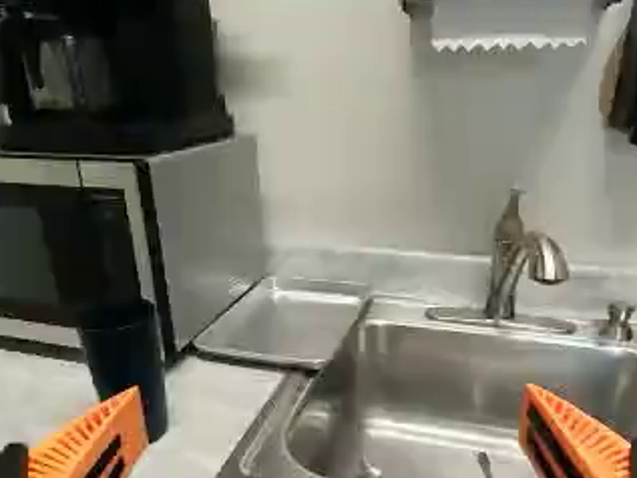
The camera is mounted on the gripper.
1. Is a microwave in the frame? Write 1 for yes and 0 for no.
1
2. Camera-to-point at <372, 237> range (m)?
1.012
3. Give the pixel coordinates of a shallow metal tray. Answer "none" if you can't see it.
<286, 322>
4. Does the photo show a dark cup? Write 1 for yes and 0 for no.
1
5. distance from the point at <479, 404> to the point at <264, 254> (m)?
0.525
